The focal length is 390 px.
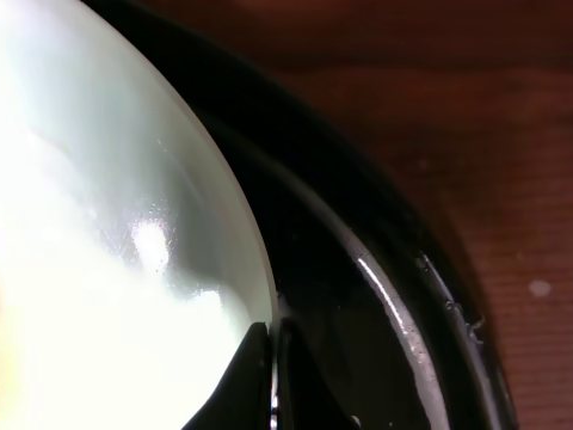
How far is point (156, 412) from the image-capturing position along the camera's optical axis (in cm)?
11.8

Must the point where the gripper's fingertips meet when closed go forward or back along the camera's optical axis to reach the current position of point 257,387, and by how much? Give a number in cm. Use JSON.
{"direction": "back", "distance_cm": 3.0}

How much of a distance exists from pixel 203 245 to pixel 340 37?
7.1 centimetres

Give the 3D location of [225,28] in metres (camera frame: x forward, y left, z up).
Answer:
(0.107, 0.017, 0.052)

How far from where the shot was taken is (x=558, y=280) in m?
0.128

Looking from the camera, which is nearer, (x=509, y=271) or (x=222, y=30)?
(x=222, y=30)

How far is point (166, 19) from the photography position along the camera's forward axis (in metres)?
0.106

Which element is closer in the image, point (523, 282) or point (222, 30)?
point (222, 30)

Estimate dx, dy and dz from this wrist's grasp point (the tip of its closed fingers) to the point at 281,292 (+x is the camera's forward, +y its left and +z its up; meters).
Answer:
(0.027, -0.003, 0.010)

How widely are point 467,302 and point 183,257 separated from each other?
0.292 feet

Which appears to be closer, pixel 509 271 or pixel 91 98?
pixel 91 98

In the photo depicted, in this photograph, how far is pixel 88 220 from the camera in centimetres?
11.3

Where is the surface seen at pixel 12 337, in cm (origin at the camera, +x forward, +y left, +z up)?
(12.1, 8.9, -4.0)

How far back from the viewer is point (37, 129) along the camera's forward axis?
0.354ft

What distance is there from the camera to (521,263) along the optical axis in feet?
0.415

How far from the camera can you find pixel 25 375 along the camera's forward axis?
122 millimetres

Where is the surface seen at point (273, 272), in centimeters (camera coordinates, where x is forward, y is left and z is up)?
(12.0, 0.4, -1.8)

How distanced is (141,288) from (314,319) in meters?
0.055

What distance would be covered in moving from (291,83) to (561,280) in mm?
107

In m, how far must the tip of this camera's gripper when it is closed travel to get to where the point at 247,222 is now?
0.037

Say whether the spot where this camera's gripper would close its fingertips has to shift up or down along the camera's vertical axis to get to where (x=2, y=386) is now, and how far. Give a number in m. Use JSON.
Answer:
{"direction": "down", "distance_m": 0.022}

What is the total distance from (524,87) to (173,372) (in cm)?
13.4

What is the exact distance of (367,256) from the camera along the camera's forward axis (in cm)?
11.9

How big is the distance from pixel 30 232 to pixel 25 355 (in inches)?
1.62

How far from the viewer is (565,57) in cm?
11.4
